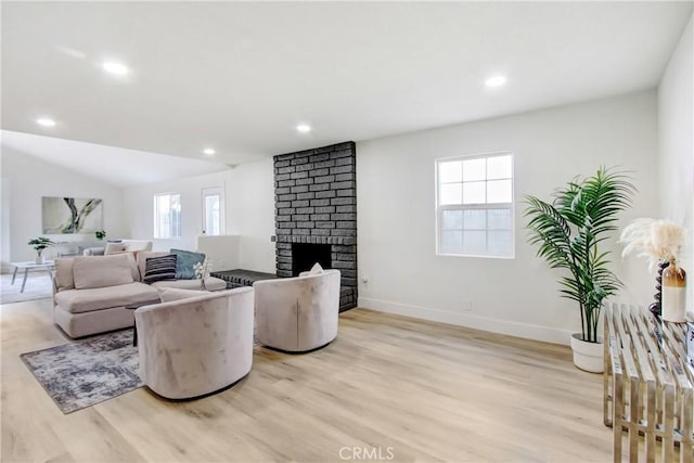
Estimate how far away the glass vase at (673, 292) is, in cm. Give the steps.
Edge pixels: (671, 261), (670, 322)
Actual span ~ 31.8 cm
Span in pixels = sqrt((671 - 670)**2 + (322 - 261)**2) = 61 px
Focal length ~ 330 px
Distance from the camera = focal length * actual span / span in pixels = 330 * 31.8 / 61 = 172.0 cm
